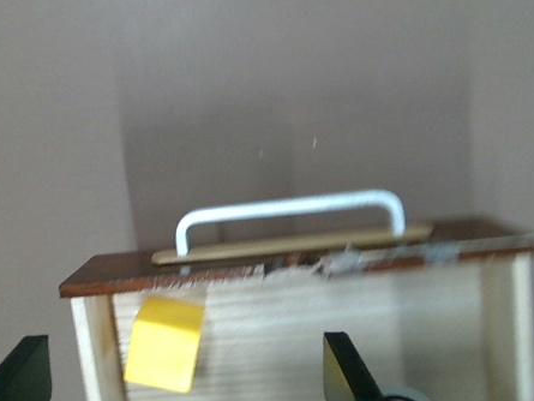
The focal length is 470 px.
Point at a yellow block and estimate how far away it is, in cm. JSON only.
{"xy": [165, 336], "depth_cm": 33.4}
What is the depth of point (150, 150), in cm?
47.7
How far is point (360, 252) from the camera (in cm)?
30.7
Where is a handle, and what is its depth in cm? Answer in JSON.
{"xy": [367, 198], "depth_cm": 32.9}
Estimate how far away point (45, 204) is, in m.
0.491
